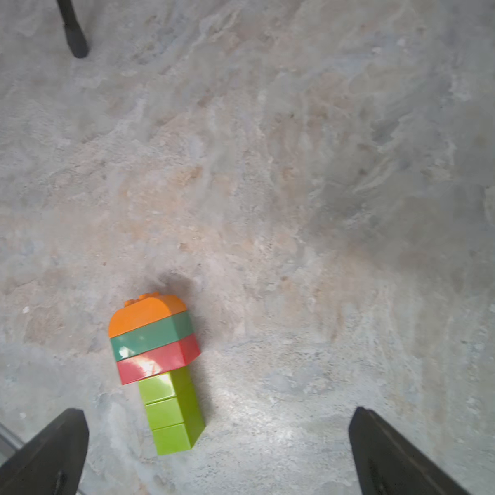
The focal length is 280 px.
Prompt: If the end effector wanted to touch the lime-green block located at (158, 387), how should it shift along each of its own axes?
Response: Left: 4.8 centimetres; down: 9.7 centimetres; forward: 9.6 centimetres

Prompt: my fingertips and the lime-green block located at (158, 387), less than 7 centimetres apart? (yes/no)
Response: No

